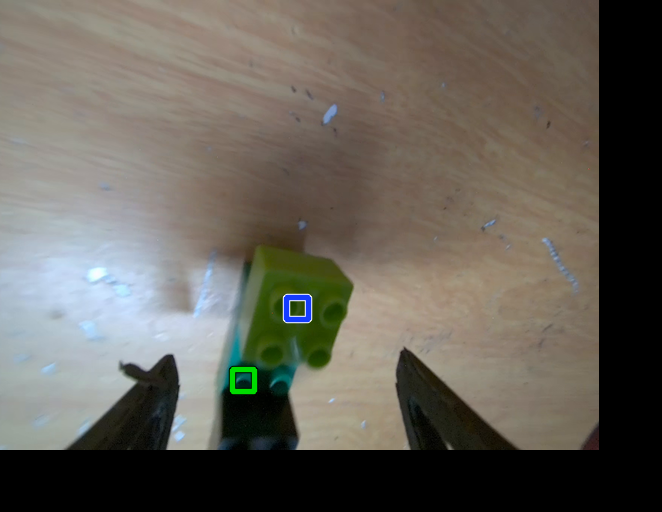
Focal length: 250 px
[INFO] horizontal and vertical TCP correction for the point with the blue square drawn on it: Right 4 millimeters, up 34 millimeters.
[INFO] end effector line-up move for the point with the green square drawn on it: Left 16 millimeters, down 13 millimeters.
